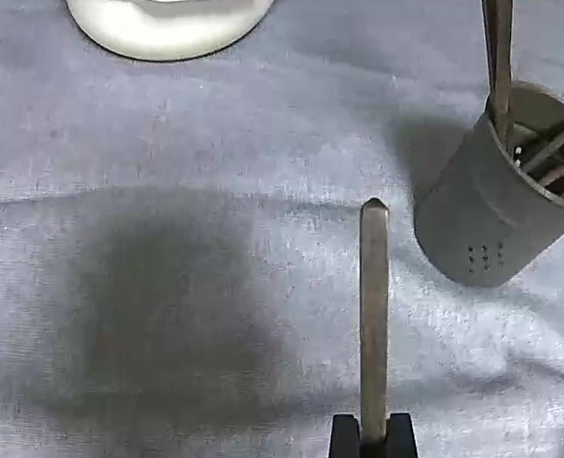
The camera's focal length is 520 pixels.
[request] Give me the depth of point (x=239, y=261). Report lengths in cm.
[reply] 27.1 cm.
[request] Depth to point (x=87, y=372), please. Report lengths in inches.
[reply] I'd say 9.0 in.
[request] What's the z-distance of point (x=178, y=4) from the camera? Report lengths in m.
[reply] It's roughly 0.277 m from the lens.
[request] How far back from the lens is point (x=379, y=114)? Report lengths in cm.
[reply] 34.4 cm, roughly.
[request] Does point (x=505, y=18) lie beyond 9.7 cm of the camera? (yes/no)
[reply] yes
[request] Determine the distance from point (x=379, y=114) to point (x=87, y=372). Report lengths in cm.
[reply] Estimated: 24.5 cm.
